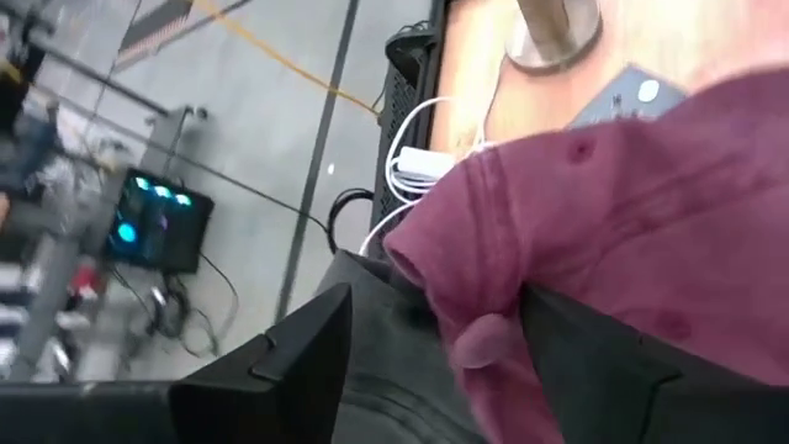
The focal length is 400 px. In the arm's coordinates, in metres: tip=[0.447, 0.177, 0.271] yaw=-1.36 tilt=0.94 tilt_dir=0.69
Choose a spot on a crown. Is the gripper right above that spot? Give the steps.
Crown: pixel (487, 339)
Where the gripper would land: (440, 298)
Gap right in the image ~ 0.007 m
Gap up in the image ~ -0.010 m
Image right, in the arm's axes = (cos(yaw), sin(yaw)) = (cos(-1.36), sin(-1.36)) = (0.209, -0.978)
Image up, in the arm's axes = (-sin(yaw), cos(yaw)) = (0.978, 0.209)
Move = gap right * image right + gap up * image up = 0.007 * (0.209, -0.978) + (-0.010) * (0.978, 0.209) = (-0.008, -0.009) m
Target = tip + move = (0.447, 0.177) + (-0.008, -0.009) = (0.439, 0.168) m
Distance to move = sqrt((-0.008)**2 + (-0.009)**2) = 0.012 m
Lined up (within 0.02 m)? 0.012 < 0.02, so yes
